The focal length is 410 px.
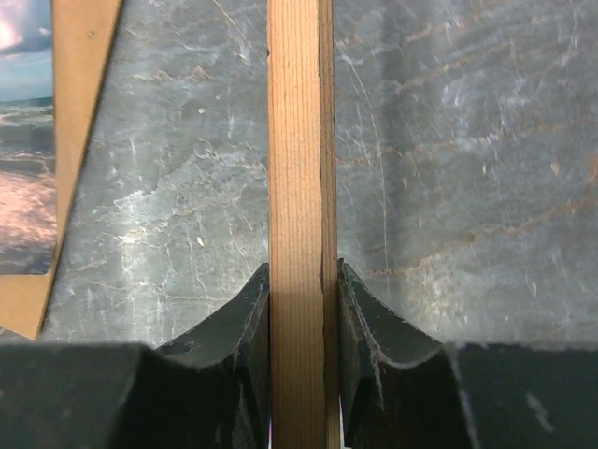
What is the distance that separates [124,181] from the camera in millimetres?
244

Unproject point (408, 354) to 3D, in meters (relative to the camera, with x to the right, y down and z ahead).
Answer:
(0.019, 0.022, 0.068)

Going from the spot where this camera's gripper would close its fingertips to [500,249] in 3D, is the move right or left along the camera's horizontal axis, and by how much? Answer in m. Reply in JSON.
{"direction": "right", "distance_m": 0.098}

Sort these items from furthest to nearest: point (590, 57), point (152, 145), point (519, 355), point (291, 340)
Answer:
point (152, 145) > point (590, 57) > point (291, 340) > point (519, 355)

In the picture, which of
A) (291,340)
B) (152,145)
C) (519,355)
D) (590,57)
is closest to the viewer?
(519,355)

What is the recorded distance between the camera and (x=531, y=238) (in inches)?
7.71

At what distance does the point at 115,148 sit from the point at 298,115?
0.173 metres

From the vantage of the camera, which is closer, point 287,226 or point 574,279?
point 287,226

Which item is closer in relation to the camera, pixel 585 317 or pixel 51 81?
pixel 585 317

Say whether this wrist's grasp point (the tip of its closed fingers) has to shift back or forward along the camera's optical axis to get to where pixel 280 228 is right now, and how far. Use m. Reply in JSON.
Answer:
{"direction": "back", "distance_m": 0.038}

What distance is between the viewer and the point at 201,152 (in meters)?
0.233

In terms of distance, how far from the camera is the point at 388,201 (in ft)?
0.691

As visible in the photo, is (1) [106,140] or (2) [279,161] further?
(1) [106,140]

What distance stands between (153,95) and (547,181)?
0.219 meters

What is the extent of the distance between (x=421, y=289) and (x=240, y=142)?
127mm

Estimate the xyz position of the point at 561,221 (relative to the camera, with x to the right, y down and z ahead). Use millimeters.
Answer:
(129, -2, 193)

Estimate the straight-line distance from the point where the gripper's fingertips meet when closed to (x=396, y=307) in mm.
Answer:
82

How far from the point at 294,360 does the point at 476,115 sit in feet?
0.519

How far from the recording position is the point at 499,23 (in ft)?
0.649

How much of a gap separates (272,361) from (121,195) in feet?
0.578

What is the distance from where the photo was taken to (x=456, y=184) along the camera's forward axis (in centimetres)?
20.3

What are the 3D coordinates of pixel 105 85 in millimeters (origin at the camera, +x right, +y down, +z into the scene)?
(-116, -83, 245)

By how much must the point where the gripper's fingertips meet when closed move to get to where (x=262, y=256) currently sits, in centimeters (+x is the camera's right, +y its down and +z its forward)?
(-2.3, 0.1, 7.7)

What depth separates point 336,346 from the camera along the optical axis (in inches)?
4.73

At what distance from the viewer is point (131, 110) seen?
0.242 m

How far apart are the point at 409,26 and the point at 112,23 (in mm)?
171

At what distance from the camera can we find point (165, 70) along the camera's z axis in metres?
0.237
